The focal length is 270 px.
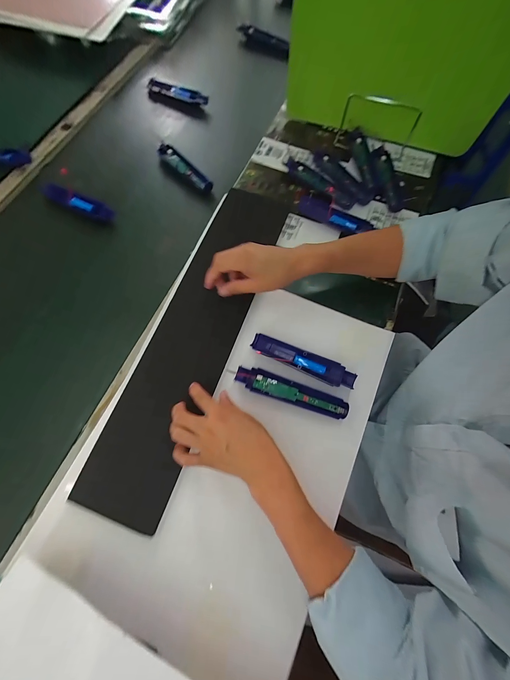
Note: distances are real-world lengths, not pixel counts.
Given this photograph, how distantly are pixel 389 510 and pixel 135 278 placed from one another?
61.6 cm

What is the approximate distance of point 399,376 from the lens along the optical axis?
0.551 m

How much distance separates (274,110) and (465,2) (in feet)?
2.853

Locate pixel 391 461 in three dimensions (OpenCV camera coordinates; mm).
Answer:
(211, 187, 414)

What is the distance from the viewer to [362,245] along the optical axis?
1.225ft

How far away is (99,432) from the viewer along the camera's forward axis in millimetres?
418

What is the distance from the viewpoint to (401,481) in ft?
1.256

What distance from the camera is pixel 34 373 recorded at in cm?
58.1

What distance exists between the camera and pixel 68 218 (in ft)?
1.692

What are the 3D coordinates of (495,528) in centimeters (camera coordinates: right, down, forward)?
(20.5, 16.1, 22.9)

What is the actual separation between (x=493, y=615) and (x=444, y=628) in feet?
0.187

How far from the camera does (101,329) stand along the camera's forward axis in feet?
2.030

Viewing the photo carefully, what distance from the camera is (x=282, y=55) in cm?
75.3

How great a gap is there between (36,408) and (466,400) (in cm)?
76.4

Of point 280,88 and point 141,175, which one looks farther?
point 280,88

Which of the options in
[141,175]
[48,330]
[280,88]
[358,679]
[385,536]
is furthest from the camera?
[280,88]

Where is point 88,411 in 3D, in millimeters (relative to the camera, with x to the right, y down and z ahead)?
(-385, 165, 622)

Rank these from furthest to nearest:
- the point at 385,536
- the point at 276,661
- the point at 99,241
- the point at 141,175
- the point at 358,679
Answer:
the point at 141,175, the point at 99,241, the point at 385,536, the point at 276,661, the point at 358,679

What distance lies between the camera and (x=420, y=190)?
0.557 m

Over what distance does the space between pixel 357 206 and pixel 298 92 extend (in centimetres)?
21.9

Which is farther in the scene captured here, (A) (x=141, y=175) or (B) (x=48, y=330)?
(A) (x=141, y=175)

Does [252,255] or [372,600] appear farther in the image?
[252,255]

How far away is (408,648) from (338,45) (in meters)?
0.632
